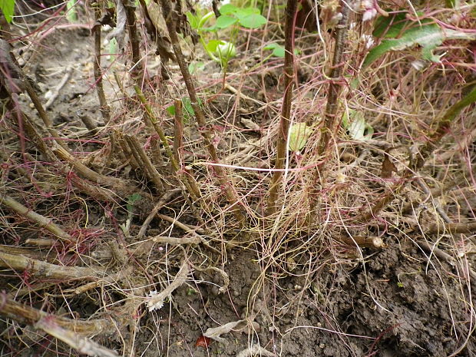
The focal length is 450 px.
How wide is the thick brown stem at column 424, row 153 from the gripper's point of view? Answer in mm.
roughly 11 millimetres
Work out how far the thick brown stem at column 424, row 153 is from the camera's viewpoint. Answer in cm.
roughly 44.5 centimetres
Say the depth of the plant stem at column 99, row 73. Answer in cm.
roughly 56.4 centimetres
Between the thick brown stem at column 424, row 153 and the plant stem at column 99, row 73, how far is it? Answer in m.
roughly 0.391 metres
